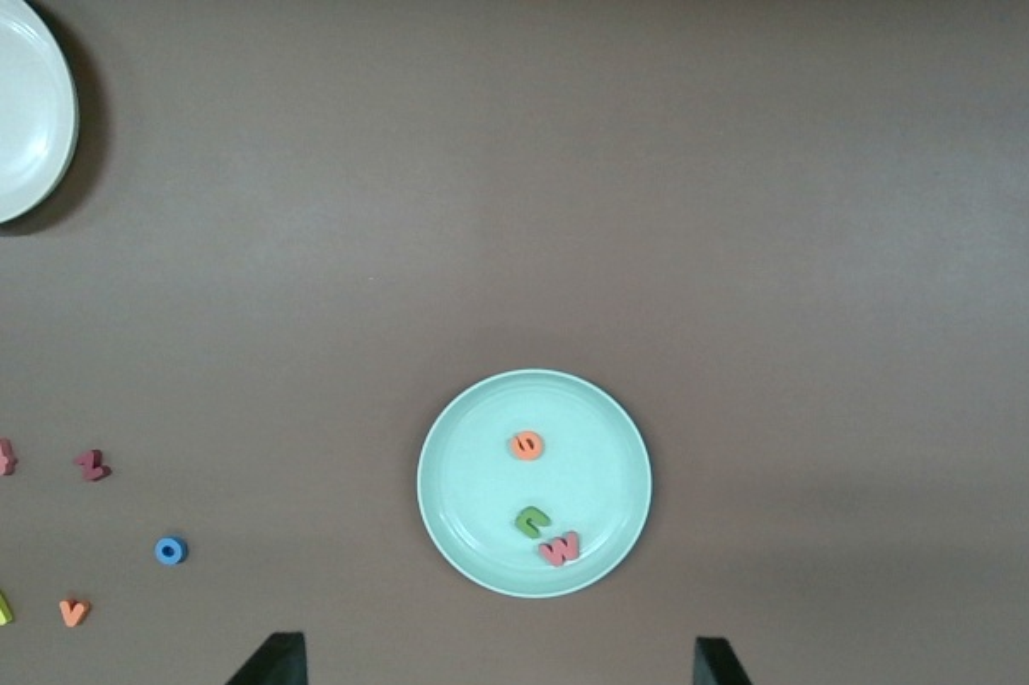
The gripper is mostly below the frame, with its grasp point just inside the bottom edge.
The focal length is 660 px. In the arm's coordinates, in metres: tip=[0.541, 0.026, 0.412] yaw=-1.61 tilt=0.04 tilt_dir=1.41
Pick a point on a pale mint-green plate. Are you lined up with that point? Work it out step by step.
Pale mint-green plate: pixel (462, 462)
Spot straight below the gripper: (551, 428)
Offset right in the image ~ -0.077 m
Offset up in the image ~ -0.029 m
Image right, in the arm's axes = (cos(yaw), sin(yaw)) = (cos(-1.61), sin(-1.61)) = (-0.039, -0.999)
Image up, in the arm's axes = (-sin(yaw), cos(yaw)) = (0.999, -0.039)
Move = offset right * image right + offset up * image up = -0.077 * (-0.039, -0.999) + (-0.029) * (0.999, -0.039) = (-0.026, 0.078) m
Goal = tip + move = (0.541, 0.026) + (-0.026, 0.078) = (0.515, 0.104) m
Length of the move = sqrt((-0.026)**2 + 0.078**2) = 0.082 m
Lined up (within 0.02 m)? 0.082 >= 0.02, so no
